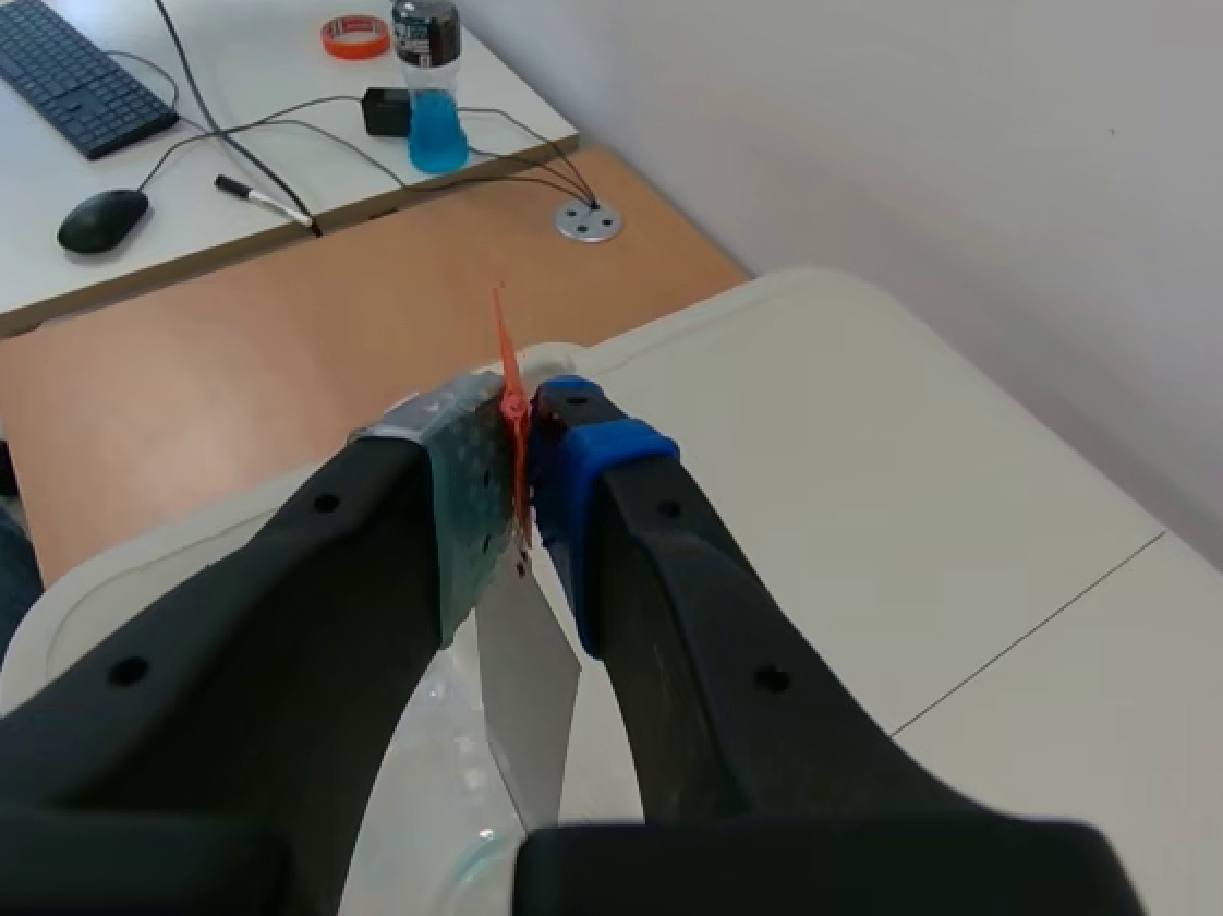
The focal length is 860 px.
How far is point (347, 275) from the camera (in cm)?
88.0
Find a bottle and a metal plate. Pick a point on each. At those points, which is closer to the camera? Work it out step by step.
Bottle: pixel (426, 16), depth ≈ 85.2 cm
Metal plate: pixel (585, 223), depth ≈ 95.2 cm
Depths: 85.2 < 95.2
Closer to the camera: bottle
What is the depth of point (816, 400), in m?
0.505
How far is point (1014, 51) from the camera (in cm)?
56.0
